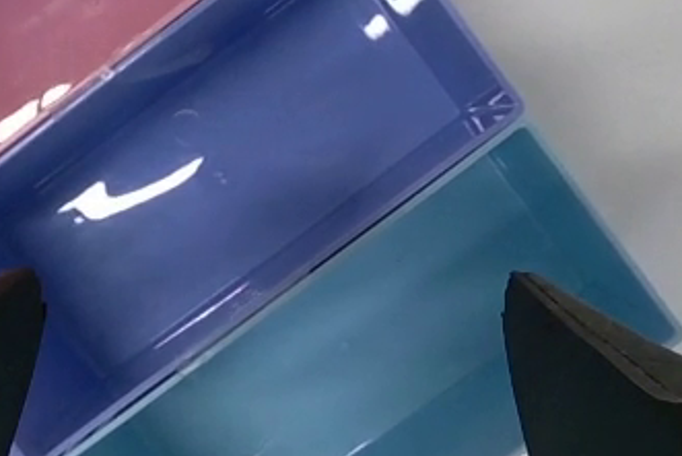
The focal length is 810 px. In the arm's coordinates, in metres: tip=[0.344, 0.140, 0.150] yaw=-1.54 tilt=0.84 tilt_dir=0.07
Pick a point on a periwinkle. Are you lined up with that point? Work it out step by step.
Periwinkle: pixel (221, 164)
Going straight down, the gripper lands at: (296, 243)
Gap right in the image: about -0.029 m
Gap up in the image: about 0.023 m
Image right, in the arm's axes = (cos(yaw), sin(yaw)) = (cos(-1.54), sin(-1.54)) = (0.031, -1.000)
Image up, in the arm's axes = (-sin(yaw), cos(yaw)) = (1.000, 0.031)
Move = gap right * image right + gap up * image up = -0.029 * (0.031, -1.000) + 0.023 * (1.000, 0.031) = (0.022, 0.030) m
New position = tip + move = (0.344, 0.140) + (0.022, 0.030) = (0.366, 0.170) m
Distance to move = sqrt(0.022^2 + 0.030^2) = 0.037 m
Lined up (within 0.02 m)? 0.037 >= 0.02, so no
